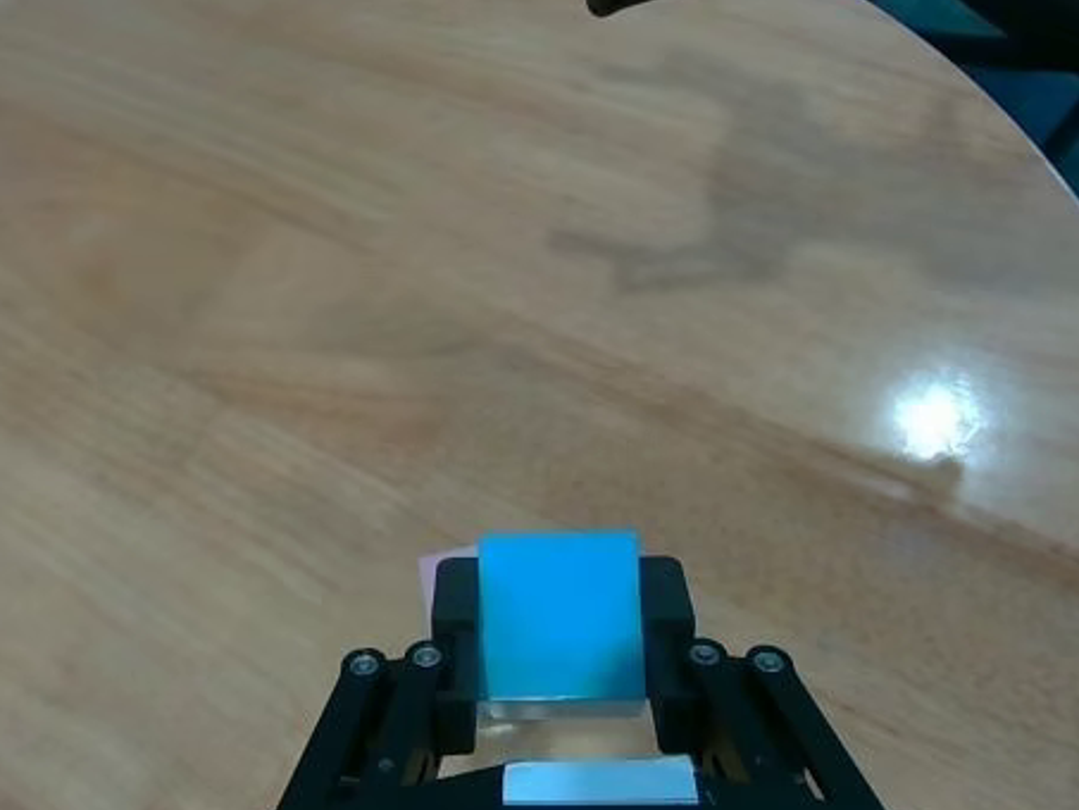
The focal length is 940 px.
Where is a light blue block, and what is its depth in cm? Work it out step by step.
Position in the image: (563, 632)
Opposite edges: (557, 535), (564, 706)
Size in pixels = sqrt((564 - 557)^2 + (706 - 535)^2) = 171 px
Real size ≈ 3.0 cm
Distance from the camera = focal length * real size / size in pixels = 940 * 3.0 / 171 = 16.5 cm
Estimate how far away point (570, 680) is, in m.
0.158
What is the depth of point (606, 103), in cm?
38.7
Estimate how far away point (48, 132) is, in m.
0.406
